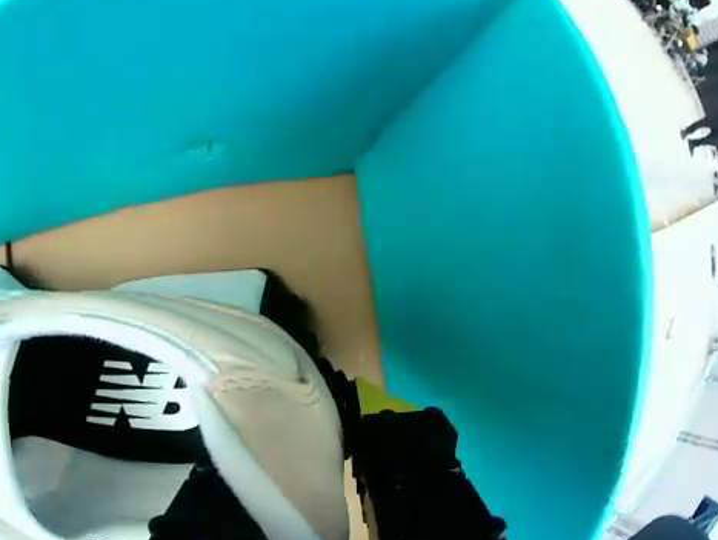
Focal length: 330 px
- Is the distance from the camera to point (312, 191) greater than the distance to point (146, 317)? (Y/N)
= Y.
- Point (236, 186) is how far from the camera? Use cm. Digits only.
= 15
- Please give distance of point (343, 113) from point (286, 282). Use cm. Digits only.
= 9
